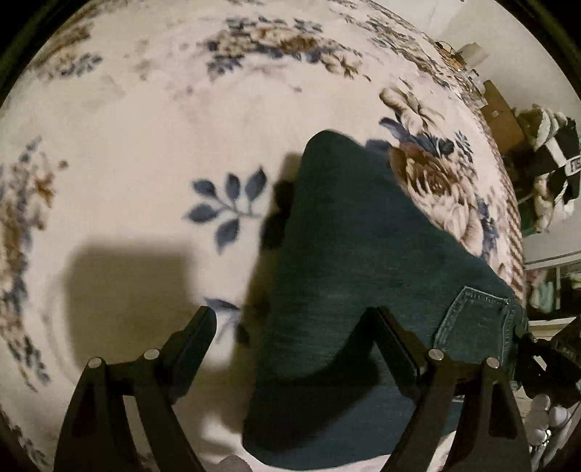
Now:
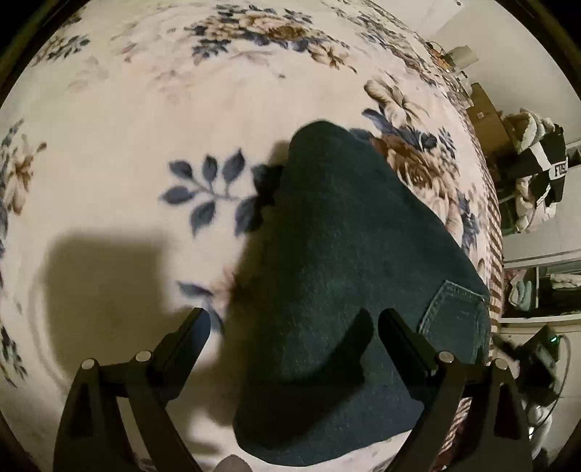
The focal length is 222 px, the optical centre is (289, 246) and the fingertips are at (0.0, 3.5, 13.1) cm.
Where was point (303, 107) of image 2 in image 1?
[320, 120]
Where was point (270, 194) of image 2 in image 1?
[288, 209]
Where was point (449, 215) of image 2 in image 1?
[469, 221]
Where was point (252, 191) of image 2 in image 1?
[275, 208]
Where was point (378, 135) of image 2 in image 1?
[396, 144]
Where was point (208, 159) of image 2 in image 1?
[230, 177]
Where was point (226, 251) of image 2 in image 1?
[251, 267]
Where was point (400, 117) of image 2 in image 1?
[417, 123]
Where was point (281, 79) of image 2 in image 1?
[297, 92]
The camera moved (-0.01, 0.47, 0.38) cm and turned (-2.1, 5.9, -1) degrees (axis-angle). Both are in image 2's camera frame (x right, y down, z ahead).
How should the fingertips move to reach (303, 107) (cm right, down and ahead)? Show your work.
In image 1: (320, 120)
Lens distortion: too large to triangulate
Depth by eye ≈ 16.6 cm
Right of the camera ≈ 1.1 cm
Down from the camera ≈ -12.1 cm
From the fingertips = (right, down, depth) - fingertips = (1.1, -12.1, 16.6) - (0.0, 3.5, 13.1) = (1.1, -15.6, 3.5) cm
Between the fingers? no
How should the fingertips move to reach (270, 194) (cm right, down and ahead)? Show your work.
In image 1: (288, 209)
Lens distortion: small
With the camera's turn undone = (288, 209) rotated by (2.1, -5.9, 1) degrees = (266, 200)
Shift in y = 200 - 194 = 6 px, too small to triangulate
Depth by eye ≈ 14.4 cm
Right of the camera = (x - centre x) · depth / focal length = (270 - 289) · 14.4 / 222 = -1.2 cm
Down from the camera = (y - centre y) · depth / focal length = (194 - 246) · 14.4 / 222 = -3.4 cm
From the fingertips = (right, down, depth) - fingertips = (-1.2, -3.4, 14.4) - (0.0, 3.5, 13.1) = (-1.2, -6.9, 1.3) cm
Between the fingers? no
